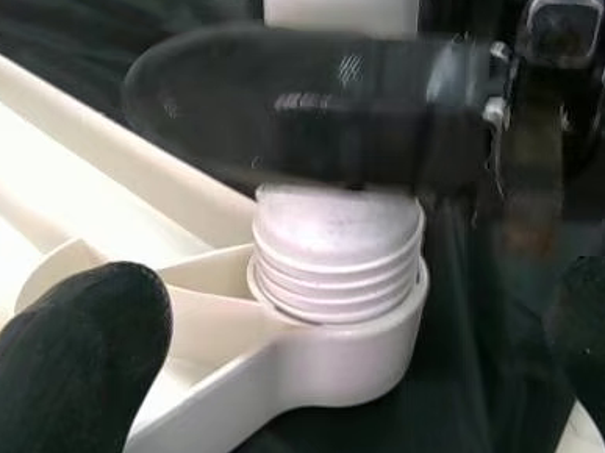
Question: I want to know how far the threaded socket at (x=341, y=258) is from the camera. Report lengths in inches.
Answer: The depth is 7.0 inches.

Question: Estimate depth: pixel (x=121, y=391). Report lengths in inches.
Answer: 3.2 inches.

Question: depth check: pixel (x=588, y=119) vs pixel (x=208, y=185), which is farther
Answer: The more distant is pixel (x=208, y=185).

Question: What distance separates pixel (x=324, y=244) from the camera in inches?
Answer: Pixel (x=324, y=244) sits about 6.9 inches away.

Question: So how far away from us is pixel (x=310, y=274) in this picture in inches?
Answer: Roughly 7.1 inches from the viewpoint.

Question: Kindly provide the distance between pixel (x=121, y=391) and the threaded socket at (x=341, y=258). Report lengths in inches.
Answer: Looks like 4.1 inches.

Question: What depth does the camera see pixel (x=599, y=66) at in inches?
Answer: 4.1 inches.

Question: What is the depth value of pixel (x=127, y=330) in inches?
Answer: Roughly 3.3 inches from the viewpoint.

